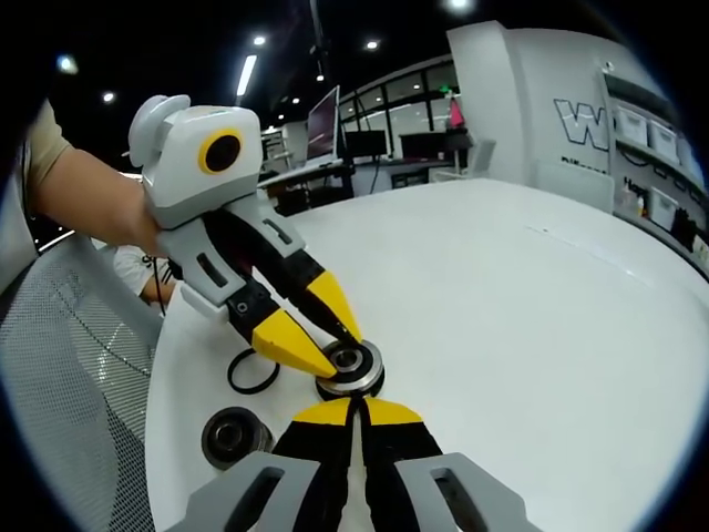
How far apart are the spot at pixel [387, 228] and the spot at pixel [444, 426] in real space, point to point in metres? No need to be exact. 0.32
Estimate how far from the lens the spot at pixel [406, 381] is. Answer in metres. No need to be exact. 0.14
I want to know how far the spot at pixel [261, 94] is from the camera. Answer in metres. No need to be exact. 2.54
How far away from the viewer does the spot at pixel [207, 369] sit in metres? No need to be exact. 0.16
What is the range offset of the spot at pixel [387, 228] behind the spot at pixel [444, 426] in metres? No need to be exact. 0.27
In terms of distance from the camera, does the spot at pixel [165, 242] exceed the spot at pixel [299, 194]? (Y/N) N
